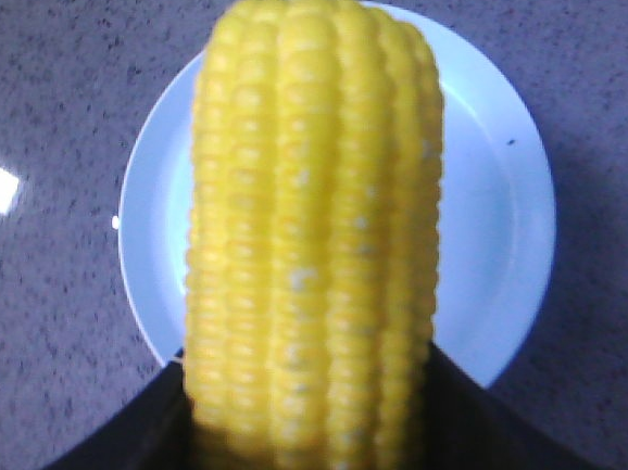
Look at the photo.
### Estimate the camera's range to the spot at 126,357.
25.5 cm

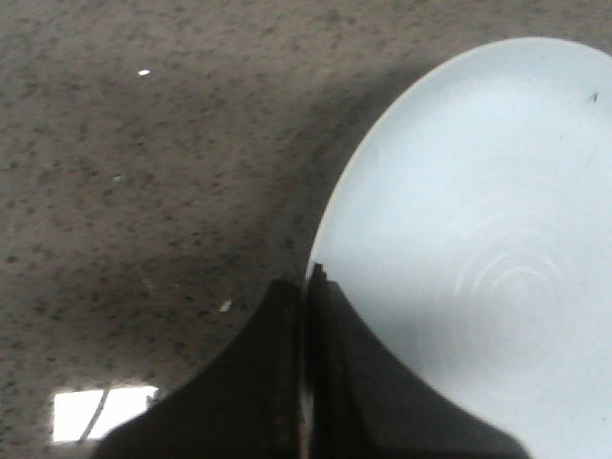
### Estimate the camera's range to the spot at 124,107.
18.3 cm

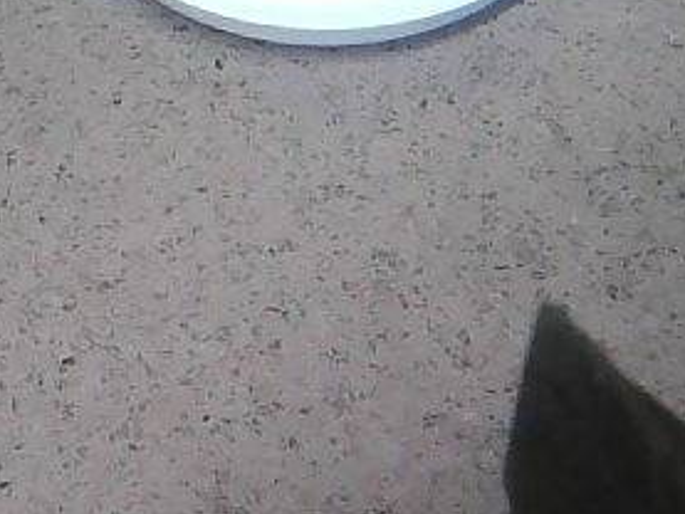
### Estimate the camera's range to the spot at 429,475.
30.2 cm

